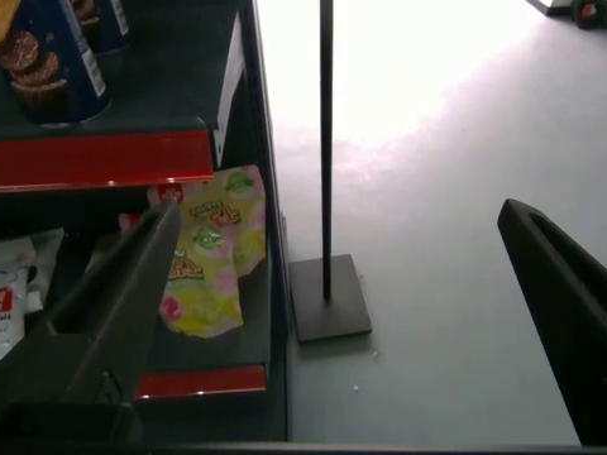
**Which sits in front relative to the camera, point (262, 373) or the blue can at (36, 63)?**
the blue can at (36, 63)

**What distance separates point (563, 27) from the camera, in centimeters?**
265.1cm

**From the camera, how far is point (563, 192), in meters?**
1.690m

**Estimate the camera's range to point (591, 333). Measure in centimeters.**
8.1cm

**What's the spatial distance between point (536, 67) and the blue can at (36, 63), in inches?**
104.4in

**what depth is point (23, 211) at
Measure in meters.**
0.774m

